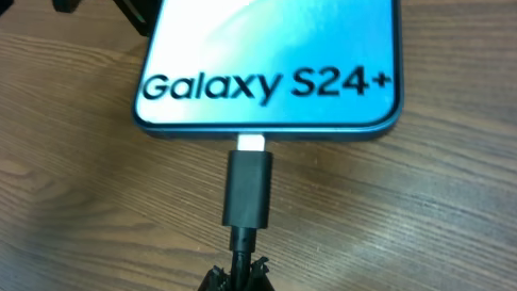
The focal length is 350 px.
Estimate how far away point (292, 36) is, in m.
0.09
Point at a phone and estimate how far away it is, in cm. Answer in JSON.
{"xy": [273, 60], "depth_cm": 9.3}
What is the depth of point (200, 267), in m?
0.29
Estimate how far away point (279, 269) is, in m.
0.27
